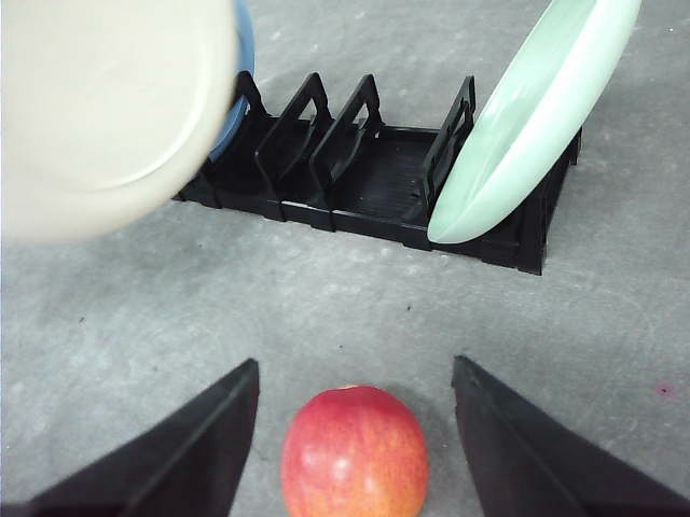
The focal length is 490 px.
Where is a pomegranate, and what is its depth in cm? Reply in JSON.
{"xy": [355, 450], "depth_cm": 23.0}
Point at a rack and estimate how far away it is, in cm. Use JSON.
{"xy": [377, 178], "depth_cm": 42.4}
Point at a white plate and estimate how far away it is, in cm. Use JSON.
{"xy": [109, 102], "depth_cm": 29.0}
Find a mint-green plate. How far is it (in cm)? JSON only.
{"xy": [534, 113], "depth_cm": 21.5}
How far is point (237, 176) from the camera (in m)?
0.47
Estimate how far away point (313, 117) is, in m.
0.46
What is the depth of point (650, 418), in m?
0.27
